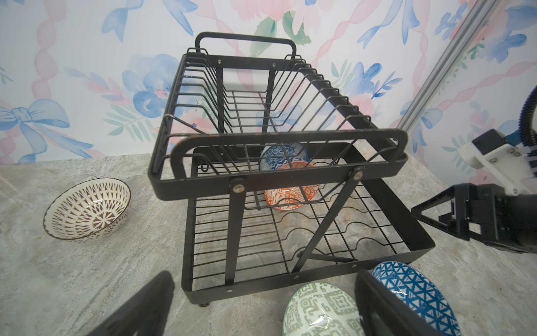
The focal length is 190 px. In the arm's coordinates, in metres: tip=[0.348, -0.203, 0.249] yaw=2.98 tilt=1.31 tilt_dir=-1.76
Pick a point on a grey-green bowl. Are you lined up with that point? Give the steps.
Grey-green bowl: at (319, 311)
Spot straight below the gripper: below the picture
Error right in the picture ≈ 0.111 m
Error up in the picture ≈ 0.044 m
Picture right, in the arm's axes = (cos(yaw), sin(yaw)) = (cos(2.98), sin(2.98)) = (-0.987, 0.161)
Picture up, in the arm's axes = (-sin(yaw), cos(yaw)) = (-0.161, -0.987)
Move = error right × picture right + error up × picture up = 0.111 × (-0.987, 0.161) + 0.044 × (-0.161, -0.987) = (-0.117, -0.026) m
New position = tip + move = (0.348, -0.203) + (-0.117, -0.026) = (0.231, -0.229) m
Distance to move = √((-0.117)² + (-0.026)²) = 0.120 m
Lined up (within 0.02 m)? 0.120 ≥ 0.02, so no
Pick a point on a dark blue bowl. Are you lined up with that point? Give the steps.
Dark blue bowl: at (415, 290)
Spot straight below the gripper: below the picture
Error right in the picture ≈ 0.272 m
Error up in the picture ≈ 0.070 m
Picture right, in the arm's axes = (cos(yaw), sin(yaw)) = (cos(2.98), sin(2.98)) = (-0.987, 0.161)
Picture up, in the arm's axes = (-sin(yaw), cos(yaw)) = (-0.161, -0.987)
Move = error right × picture right + error up × picture up = 0.272 × (-0.987, 0.161) + 0.070 × (-0.161, -0.987) = (-0.280, -0.025) m
New position = tip + move = (0.348, -0.203) + (-0.280, -0.025) = (0.068, -0.228) m
Distance to move = √((-0.280)² + (-0.025)²) = 0.281 m
Lined up (within 0.02 m)? 0.281 ≥ 0.02, so no
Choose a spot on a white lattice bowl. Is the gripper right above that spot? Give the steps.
White lattice bowl: at (87, 209)
Spot straight below the gripper: below the picture
Error right in the picture ≈ -0.300 m
Error up in the picture ≈ 0.182 m
Picture right, in the arm's axes = (cos(yaw), sin(yaw)) = (cos(2.98), sin(2.98)) = (-0.987, 0.161)
Picture up, in the arm's axes = (-sin(yaw), cos(yaw)) = (-0.161, -0.987)
Move = error right × picture right + error up × picture up = -0.300 × (-0.987, 0.161) + 0.182 × (-0.161, -0.987) = (0.267, -0.228) m
New position = tip + move = (0.348, -0.203) + (0.267, -0.228) = (0.615, -0.431) m
Distance to move = √(0.267² + (-0.228)²) = 0.351 m
Lined up (within 0.02 m)? 0.351 ≥ 0.02, so no
